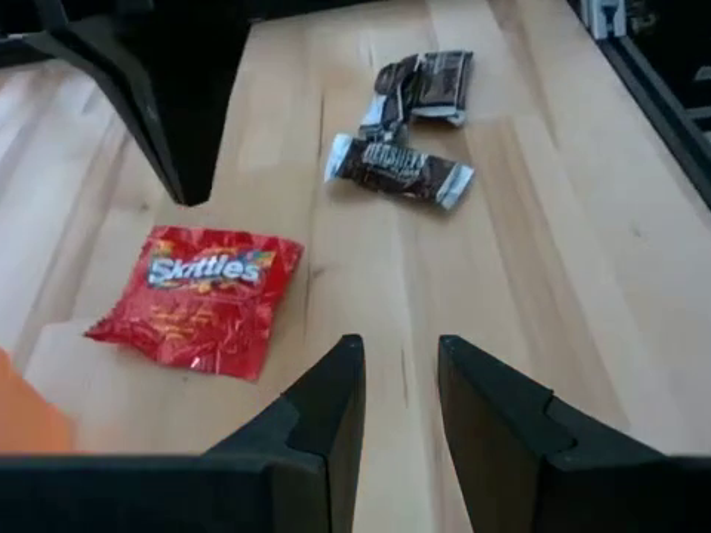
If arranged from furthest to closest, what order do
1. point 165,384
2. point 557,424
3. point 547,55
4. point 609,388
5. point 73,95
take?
point 73,95 → point 547,55 → point 165,384 → point 609,388 → point 557,424

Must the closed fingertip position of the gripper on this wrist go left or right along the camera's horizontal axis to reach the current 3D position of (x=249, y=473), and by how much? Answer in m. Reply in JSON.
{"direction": "left", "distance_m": 0.018}

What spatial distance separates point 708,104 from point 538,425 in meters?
0.534

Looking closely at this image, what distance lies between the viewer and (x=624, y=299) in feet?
0.635

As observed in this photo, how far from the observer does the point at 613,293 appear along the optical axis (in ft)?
0.642

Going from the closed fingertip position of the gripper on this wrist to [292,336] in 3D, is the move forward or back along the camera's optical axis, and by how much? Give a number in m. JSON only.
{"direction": "forward", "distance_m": 0.098}

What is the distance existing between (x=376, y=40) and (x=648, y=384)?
0.958 feet

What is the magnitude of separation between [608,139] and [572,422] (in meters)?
0.231

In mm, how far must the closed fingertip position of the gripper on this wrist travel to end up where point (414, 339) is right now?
90

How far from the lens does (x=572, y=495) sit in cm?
5.1

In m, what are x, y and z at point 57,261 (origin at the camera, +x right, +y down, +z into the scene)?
(-0.162, -0.003, 0.260)

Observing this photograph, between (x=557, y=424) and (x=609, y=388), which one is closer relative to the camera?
(x=557, y=424)

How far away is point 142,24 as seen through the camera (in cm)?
15.2

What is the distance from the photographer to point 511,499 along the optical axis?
0.219 feet

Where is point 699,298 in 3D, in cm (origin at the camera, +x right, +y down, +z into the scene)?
(13.7, 1.3, 18.9)

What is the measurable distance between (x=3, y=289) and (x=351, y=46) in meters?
0.272

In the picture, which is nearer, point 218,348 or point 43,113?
point 218,348

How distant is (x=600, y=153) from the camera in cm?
24.6

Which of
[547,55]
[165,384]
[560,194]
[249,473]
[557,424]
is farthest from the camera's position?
[547,55]

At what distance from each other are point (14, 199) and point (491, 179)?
0.290m

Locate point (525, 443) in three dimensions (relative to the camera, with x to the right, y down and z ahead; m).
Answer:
(0.022, 0.023, 0.062)

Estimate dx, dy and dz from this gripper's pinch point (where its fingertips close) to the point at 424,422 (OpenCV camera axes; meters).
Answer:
(0.015, 0.037, 0.066)

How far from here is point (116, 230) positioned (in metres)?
0.268

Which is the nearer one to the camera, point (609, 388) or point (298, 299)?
point (609, 388)

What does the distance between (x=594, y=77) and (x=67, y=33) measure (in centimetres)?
27.4

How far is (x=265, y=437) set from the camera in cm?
6.2

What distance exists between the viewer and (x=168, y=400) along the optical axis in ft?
0.649
